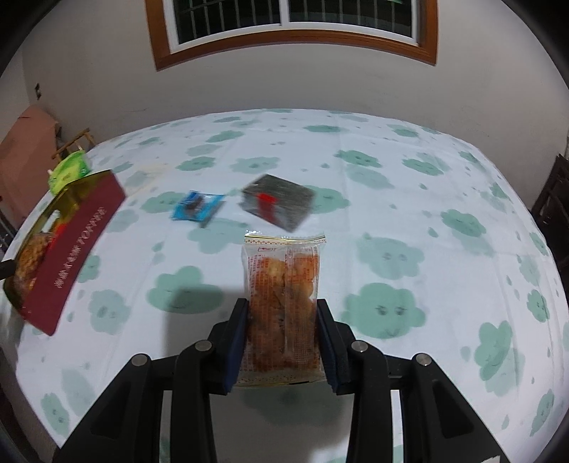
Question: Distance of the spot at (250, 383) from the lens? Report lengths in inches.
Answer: 3.7 inches

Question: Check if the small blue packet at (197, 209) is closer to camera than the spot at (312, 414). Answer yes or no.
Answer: no

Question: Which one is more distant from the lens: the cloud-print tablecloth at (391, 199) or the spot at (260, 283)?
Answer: the cloud-print tablecloth at (391, 199)

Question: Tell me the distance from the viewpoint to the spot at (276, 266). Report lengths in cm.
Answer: 12.4 centimeters

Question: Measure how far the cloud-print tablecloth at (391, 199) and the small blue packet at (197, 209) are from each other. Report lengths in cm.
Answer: 20.2 centimeters

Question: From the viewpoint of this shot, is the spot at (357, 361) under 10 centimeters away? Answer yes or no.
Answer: yes

